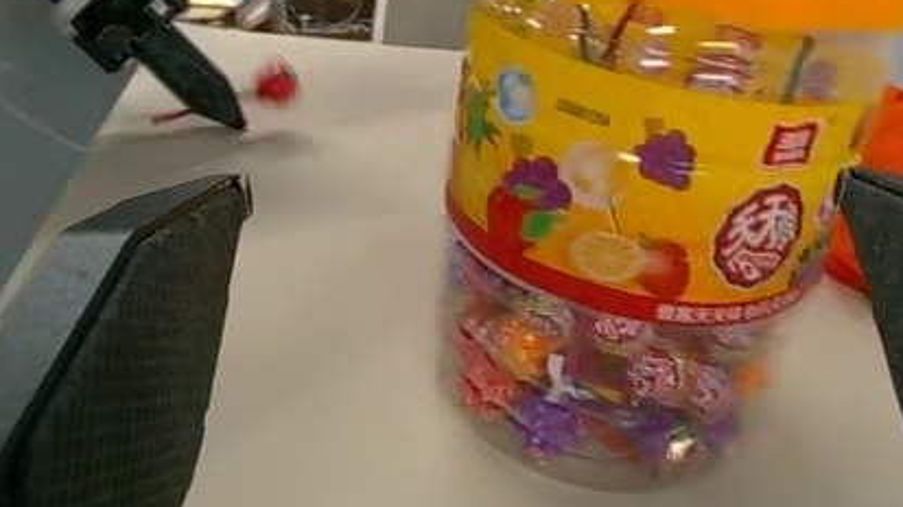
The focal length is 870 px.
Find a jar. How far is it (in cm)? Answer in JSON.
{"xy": [681, 46], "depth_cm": 25.1}
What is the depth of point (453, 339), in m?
0.340
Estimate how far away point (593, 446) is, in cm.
31.2
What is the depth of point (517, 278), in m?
0.294
